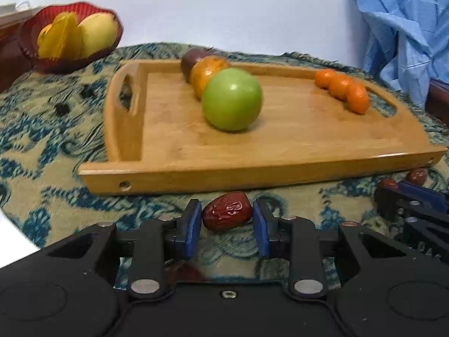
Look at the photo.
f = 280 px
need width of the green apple 0.055 meters
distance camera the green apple 0.247 meters
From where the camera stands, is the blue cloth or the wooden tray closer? the wooden tray
